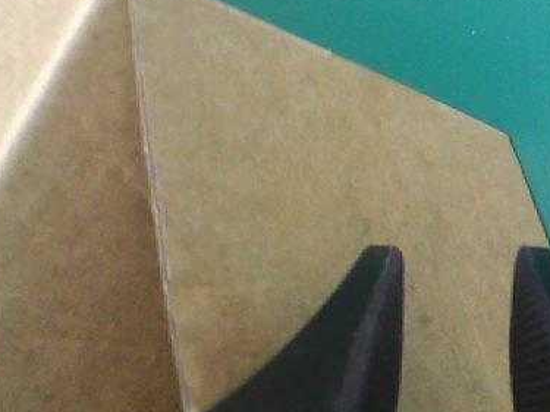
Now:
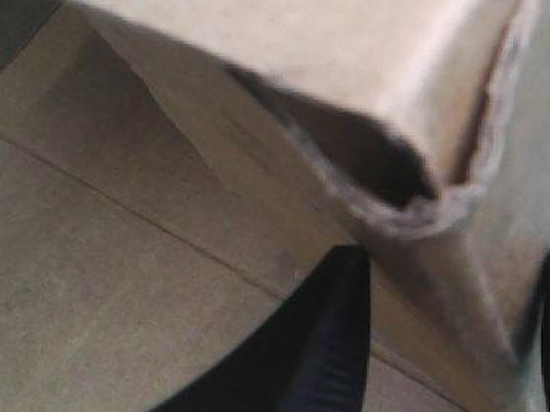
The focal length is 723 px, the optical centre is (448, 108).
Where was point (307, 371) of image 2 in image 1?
on the gripper
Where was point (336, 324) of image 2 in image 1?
on the gripper
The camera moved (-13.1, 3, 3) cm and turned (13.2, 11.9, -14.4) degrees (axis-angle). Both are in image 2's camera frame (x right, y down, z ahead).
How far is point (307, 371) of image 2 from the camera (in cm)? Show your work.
Same point in image 1: it moves with the camera, so can't triangulate
Depth by eye ≈ 8.1 cm
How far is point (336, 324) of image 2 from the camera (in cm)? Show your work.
Same point in image 1: it moves with the camera, so can't triangulate
Depth by eye ≈ 9.3 cm
